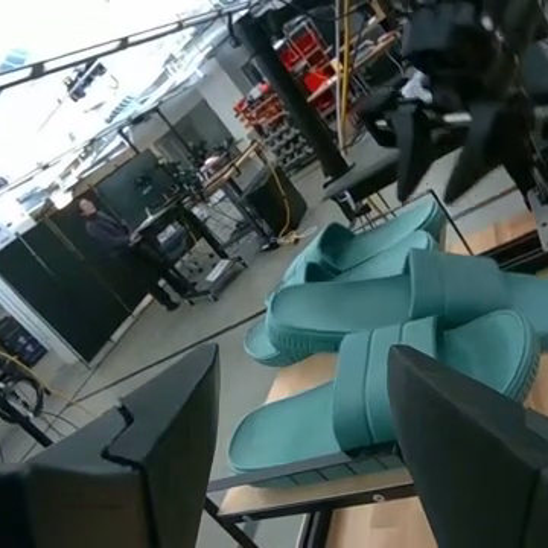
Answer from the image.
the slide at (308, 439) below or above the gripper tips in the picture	below
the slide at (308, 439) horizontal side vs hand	right
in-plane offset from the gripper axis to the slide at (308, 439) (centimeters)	right: 2.6; down: 19.2
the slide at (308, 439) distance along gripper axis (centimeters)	22.0
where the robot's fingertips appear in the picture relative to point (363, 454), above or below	above
